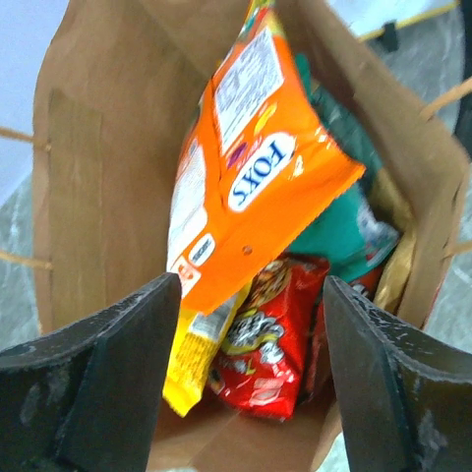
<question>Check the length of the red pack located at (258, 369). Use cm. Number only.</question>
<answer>11.3</answer>
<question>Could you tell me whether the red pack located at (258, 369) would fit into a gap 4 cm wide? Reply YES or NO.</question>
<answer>NO.</answer>
